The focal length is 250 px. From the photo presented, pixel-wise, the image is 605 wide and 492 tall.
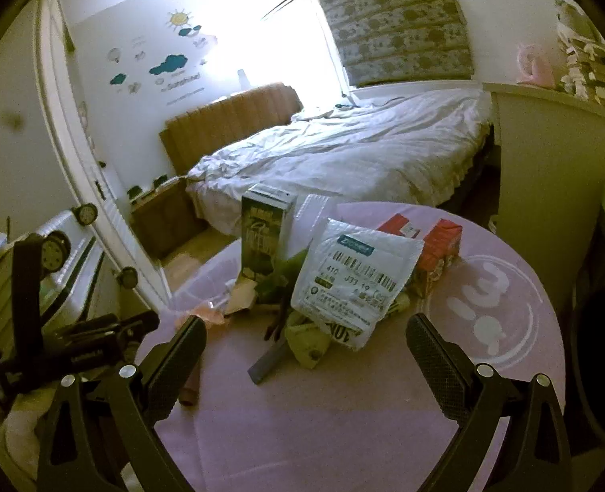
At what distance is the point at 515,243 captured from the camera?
0.579 meters

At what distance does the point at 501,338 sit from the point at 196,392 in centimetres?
33.1

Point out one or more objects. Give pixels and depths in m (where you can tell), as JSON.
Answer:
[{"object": "bed", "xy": [341, 149]}, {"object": "grey flat strip", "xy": [267, 365], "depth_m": 0.234}, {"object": "white shipping bag", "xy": [353, 281], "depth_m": 0.196}]

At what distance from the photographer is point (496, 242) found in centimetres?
26.3

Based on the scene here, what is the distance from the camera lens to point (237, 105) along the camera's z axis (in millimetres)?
2196

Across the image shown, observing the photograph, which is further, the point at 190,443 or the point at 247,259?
the point at 247,259

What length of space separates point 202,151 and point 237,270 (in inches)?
83.75

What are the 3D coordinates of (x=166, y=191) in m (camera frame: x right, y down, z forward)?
(-1.109, -0.450, 1.767)

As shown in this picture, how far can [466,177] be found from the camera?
0.963 metres

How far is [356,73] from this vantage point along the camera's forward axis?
1846 mm

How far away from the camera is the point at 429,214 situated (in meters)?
0.363

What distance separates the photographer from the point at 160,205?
69.28 inches

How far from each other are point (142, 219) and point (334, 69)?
2.249 m

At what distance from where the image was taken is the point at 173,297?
39.0 centimetres

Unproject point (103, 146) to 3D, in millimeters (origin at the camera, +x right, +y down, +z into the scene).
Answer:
(-1813, -919, 1568)

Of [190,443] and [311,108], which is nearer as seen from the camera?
[190,443]

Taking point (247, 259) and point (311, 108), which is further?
point (311, 108)

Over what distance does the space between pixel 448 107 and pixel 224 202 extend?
57.08 inches
